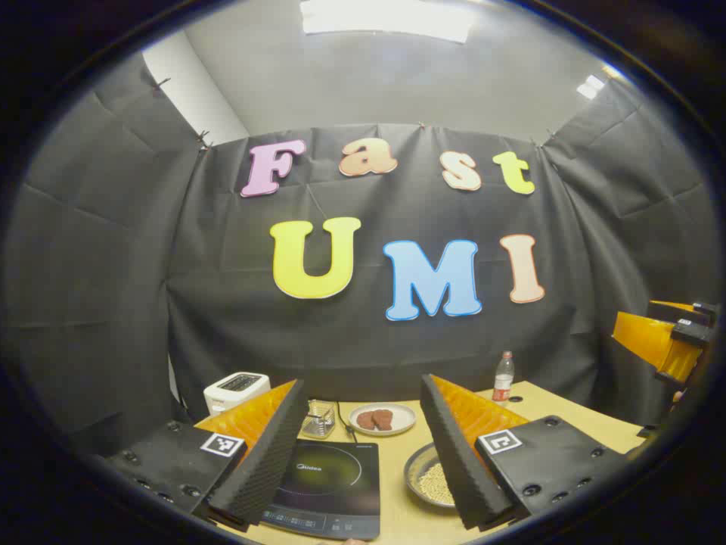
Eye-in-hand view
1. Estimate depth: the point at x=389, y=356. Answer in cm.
83
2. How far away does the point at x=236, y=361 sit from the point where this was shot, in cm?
81
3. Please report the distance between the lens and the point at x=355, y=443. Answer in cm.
44
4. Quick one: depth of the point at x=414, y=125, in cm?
112
